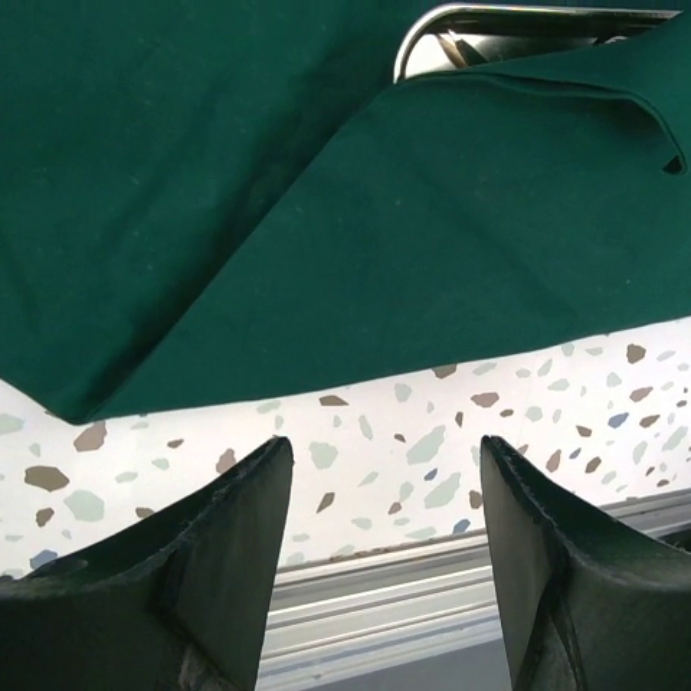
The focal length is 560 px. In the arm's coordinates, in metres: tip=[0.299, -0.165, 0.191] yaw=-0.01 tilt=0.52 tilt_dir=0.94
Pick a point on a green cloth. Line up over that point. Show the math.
Green cloth: pixel (497, 209)
Going straight down, the gripper lands at: (298, 271)
Gap right in the image ≈ 0.101 m
Gap up in the image ≈ 0.031 m
Image right, in the arm's axes = (cos(yaw), sin(yaw)) = (cos(-0.01), sin(-0.01)) = (1.000, -0.010)
Image up, in the arm's axes = (-sin(yaw), cos(yaw)) = (0.010, 1.000)
Move = gap right × image right + gap up × image up = 0.101 × (1.000, -0.010) + 0.031 × (0.010, 1.000) = (0.101, 0.030) m
New position = tip + move = (0.299, -0.165) + (0.101, 0.030) = (0.400, -0.135) m
Length of the move = √(0.101² + 0.030²) = 0.105 m
Lined up before the move (within 0.02 m)? 0.105 ≥ 0.02, so no
